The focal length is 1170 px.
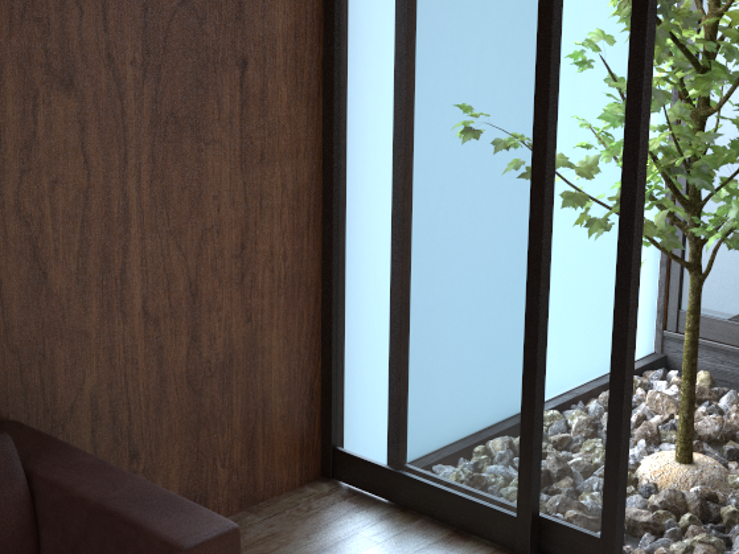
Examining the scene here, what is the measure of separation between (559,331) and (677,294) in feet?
7.17

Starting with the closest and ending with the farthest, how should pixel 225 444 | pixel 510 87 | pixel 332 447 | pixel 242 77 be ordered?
pixel 510 87, pixel 242 77, pixel 225 444, pixel 332 447

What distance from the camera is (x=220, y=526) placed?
2.22m

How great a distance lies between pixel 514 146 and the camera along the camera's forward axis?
2.88 meters

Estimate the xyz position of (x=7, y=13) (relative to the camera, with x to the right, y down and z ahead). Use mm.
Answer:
(-775, -566, 2558)

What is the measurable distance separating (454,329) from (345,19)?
898 millimetres

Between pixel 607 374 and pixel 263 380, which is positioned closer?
pixel 607 374

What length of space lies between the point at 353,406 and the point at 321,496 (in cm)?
27

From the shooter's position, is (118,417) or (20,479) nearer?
(20,479)

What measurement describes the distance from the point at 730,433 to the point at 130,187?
2.45m

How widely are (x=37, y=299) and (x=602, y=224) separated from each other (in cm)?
133

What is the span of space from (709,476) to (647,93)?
1.67m

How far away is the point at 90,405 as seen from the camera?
2.91 m

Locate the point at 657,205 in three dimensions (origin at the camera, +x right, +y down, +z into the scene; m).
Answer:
(0.96, -0.24, 3.84)

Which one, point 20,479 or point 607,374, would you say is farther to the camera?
point 607,374

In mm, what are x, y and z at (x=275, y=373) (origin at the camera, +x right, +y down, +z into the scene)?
(-262, 271, 3352)

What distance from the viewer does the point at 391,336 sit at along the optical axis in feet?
10.8

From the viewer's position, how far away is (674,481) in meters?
3.81

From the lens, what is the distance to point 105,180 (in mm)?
2818

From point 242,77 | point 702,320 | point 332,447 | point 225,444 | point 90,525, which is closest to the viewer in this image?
point 90,525

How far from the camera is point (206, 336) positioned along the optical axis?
3.14m

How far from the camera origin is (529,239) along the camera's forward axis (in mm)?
2874

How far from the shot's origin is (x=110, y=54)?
2.76m
